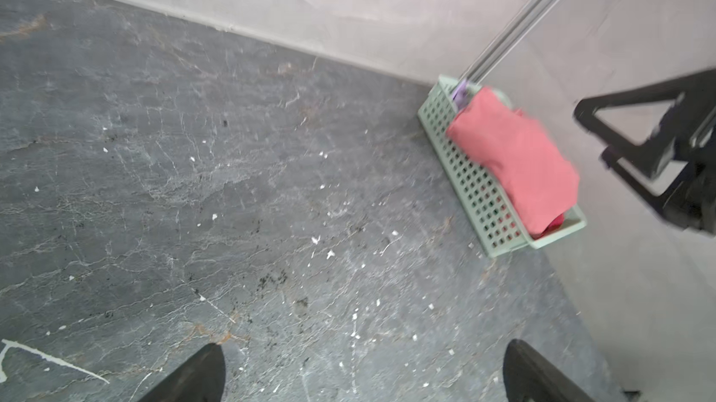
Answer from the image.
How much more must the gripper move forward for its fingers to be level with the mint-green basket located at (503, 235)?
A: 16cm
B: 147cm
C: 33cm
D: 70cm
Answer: C
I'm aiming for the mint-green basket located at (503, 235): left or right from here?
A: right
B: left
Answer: A
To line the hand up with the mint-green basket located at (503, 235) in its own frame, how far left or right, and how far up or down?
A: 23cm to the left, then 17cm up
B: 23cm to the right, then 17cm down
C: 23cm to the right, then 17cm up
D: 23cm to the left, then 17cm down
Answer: B
